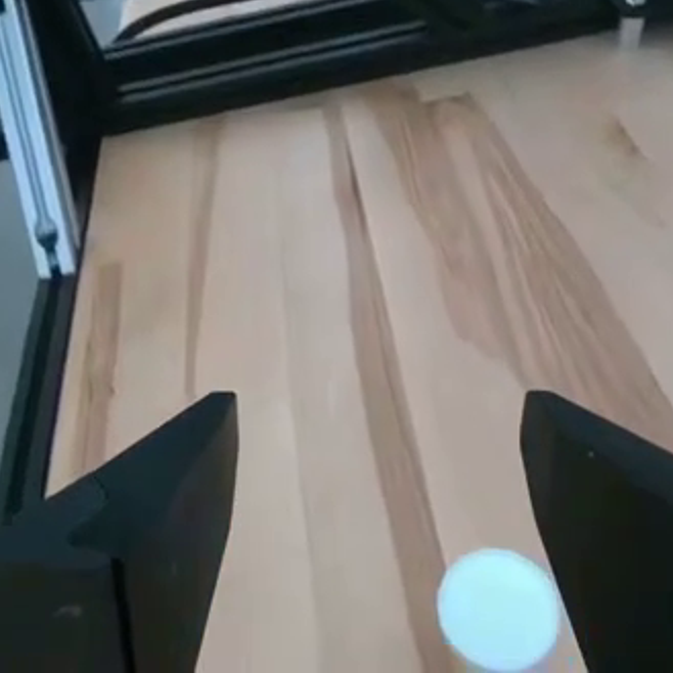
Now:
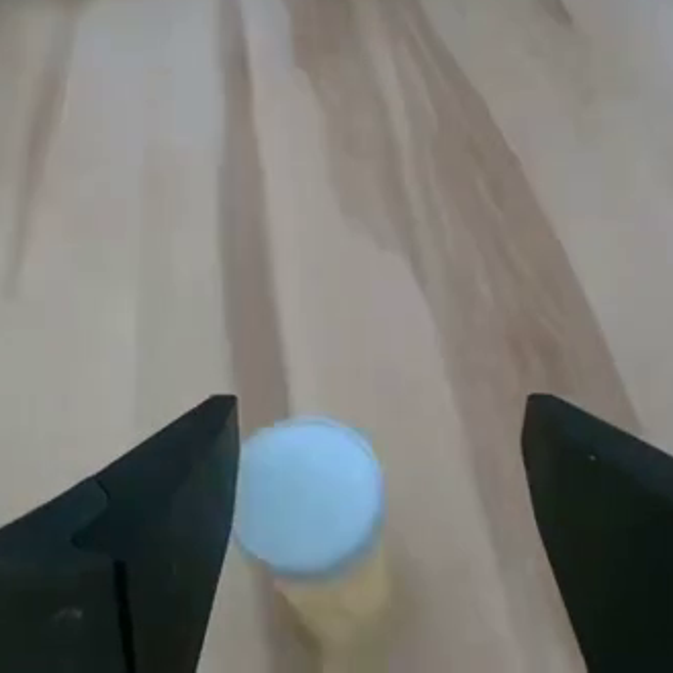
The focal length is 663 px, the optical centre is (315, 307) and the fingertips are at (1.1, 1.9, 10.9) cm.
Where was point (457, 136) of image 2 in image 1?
[546, 260]
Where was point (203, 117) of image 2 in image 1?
[329, 249]
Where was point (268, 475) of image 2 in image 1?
[466, 598]
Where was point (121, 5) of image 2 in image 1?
[251, 152]
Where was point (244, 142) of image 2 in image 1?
[365, 270]
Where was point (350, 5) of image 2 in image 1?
[443, 142]
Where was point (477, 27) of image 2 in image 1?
[555, 160]
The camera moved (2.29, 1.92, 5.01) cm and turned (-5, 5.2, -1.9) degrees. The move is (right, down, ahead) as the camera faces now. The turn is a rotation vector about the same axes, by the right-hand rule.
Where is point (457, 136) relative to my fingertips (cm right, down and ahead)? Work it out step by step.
In image 1: (546, 260)
Lens distortion: small
Corrected for the turn = (546, 260) rotated by (5, -5.2, 1.9) degrees = (485, 210)
Parallax in y = 210 - 136 = 74 px
Pixels from centre = 210 - 307 = -97 px
Depth = (focal length × move down - pixels from centre × move ahead) / parallax = (663 × 1.92 - (-97) × 5.01) / 74 = (1272.96 - (-485.97)) / 74 = 1758.93 / 74 = 23.8 cm
Right of the camera = (x - centre x) × depth / focal length = (457 - 315) × 23.8 / 663 = 5.1 cm
Down from the camera = (y - centre y) × depth / focal length = (136 - 307) × 23.8 / 663 = -6.1 cm
From the fingertips = (right, down, depth) - fingertips = (5.1, -6.1, 23.8) - (1.1, 1.9, 10.9) = (4.0, -8.0, 12.9) cm
Between the fingers? no
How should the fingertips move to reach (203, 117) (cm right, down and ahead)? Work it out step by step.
In image 1: (329, 249)
Lens distortion: small
Corrected for the turn = (329, 249) rotated by (5, -5.2, 1.9) degrees = (271, 189)
Parallax in y = 189 - 117 = 72 px
Pixels from centre = 189 - 307 = -118 px
Depth = (focal length × move down - pixels from centre × move ahead) / parallax = (663 × 1.92 - (-118) × 5.01) / 72 = (1272.96 - (-591.18)) / 72 = 1864.14 / 72 = 25.9 cm
Right of the camera = (x - centre x) × depth / focal length = (203 - 315) × 25.9 / 663 = -4.4 cm
Down from the camera = (y - centre y) × depth / focal length = (117 - 307) × 25.9 / 663 = -7.4 cm
From the fingertips = (right, down, depth) - fingertips = (-4.4, -7.4, 25.9) - (1.1, 1.9, 10.9) = (-5.5, -9.3, 15.0) cm
Between the fingers? no
